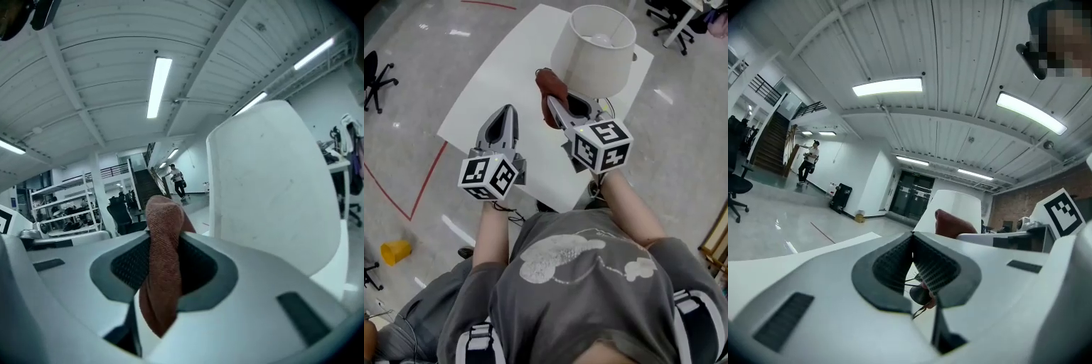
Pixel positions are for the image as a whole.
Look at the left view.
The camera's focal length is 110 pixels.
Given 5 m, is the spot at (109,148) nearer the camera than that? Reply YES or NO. YES
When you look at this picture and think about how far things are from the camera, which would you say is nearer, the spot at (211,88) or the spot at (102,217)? spot at (211,88)
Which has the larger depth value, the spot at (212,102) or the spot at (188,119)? spot at (188,119)
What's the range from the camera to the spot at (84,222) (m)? 2.06
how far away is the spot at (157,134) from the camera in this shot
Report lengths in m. 3.28
